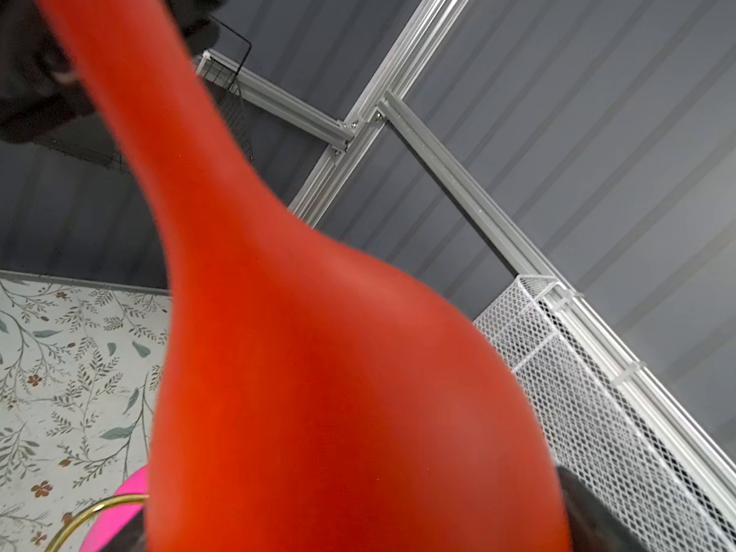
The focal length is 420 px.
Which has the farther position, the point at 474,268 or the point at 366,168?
the point at 366,168

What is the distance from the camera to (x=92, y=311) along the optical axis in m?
0.631

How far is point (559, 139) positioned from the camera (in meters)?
0.497

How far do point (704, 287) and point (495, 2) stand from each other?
1.501ft

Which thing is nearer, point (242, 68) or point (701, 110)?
point (701, 110)

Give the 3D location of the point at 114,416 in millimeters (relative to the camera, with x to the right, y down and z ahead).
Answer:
(-324, 166, 549)

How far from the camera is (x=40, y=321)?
0.573 meters

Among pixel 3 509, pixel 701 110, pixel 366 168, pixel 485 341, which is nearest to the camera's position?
pixel 485 341

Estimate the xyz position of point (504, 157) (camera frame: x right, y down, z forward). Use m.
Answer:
(0.183, -0.150, 0.546)

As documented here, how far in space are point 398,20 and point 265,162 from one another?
0.305 metres

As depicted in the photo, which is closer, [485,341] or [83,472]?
[485,341]

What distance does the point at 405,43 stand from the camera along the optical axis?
65.2 cm

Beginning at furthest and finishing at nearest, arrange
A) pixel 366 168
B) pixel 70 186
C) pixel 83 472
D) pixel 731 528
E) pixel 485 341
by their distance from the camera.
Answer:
pixel 366 168 → pixel 70 186 → pixel 83 472 → pixel 731 528 → pixel 485 341

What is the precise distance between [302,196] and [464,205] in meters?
0.347

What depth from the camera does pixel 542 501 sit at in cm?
6.9

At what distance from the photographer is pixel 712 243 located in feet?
1.249

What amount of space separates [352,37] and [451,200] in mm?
280

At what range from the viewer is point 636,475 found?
332 mm

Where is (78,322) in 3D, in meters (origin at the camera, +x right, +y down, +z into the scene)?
(-0.412, 0.061, 0.605)

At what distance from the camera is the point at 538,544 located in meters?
0.066

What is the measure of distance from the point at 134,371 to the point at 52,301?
0.487ft

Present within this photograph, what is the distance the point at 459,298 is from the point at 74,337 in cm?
53.3

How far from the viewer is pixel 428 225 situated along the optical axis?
619 mm
